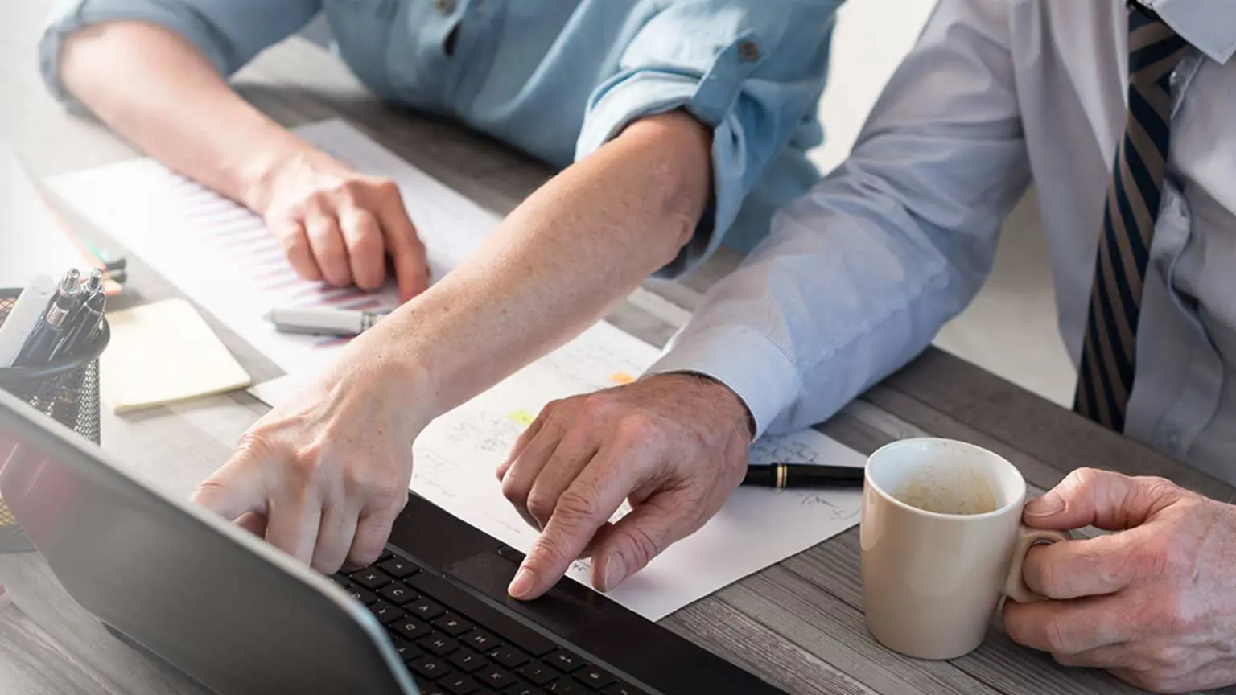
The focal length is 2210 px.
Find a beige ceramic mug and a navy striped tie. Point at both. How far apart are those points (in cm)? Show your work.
Beige ceramic mug: pixel (941, 544), depth ≈ 116.7 cm
Navy striped tie: pixel (1130, 224), depth ≈ 144.9 cm
Offset in the image plane ≈ 24.8 cm
Depth offset = 144.9 - 116.7 = 28.2 cm
Straight-line distance = √(offset in the image plane² + depth offset²) = √(24.8² + 28.2²) = 37.6 cm
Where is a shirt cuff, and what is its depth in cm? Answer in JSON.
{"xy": [708, 113], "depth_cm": 150.0}
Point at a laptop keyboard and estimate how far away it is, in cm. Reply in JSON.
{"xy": [467, 639], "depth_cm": 116.9}
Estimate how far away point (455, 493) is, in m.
1.322
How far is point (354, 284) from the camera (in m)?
1.547
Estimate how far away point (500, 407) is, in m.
1.411
